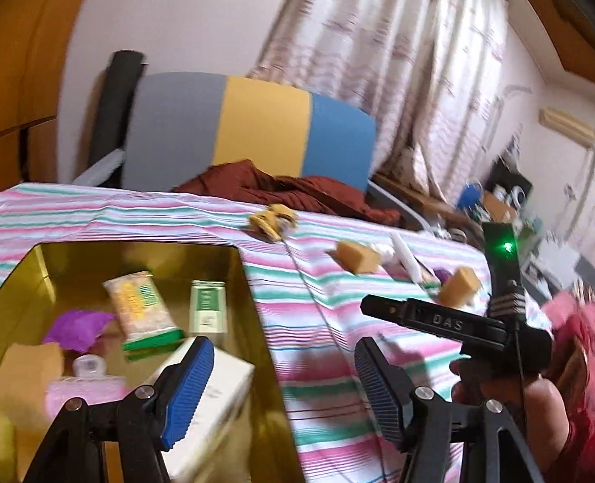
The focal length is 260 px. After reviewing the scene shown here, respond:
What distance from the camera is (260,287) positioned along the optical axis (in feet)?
1.04

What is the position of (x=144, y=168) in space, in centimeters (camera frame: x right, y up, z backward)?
(-59.9, 30.5, -87.9)

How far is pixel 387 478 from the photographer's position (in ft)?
0.45

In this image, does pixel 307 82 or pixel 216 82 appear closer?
pixel 216 82

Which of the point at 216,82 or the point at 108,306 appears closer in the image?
the point at 108,306

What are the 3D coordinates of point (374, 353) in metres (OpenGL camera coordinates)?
(0.031, -0.043, -0.093)

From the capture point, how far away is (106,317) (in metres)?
0.19

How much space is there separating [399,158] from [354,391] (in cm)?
152.4

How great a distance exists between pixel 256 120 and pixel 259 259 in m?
0.82

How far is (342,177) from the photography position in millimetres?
1206

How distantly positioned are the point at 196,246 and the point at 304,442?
0.753ft

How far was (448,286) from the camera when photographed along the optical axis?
0.41m

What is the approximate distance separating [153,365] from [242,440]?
3.99 inches

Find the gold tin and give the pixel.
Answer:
(256, 305)

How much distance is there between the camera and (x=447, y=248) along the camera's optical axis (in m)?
0.73

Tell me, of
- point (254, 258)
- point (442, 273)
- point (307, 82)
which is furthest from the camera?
point (307, 82)

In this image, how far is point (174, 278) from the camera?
0.947 ft

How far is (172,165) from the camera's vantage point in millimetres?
919
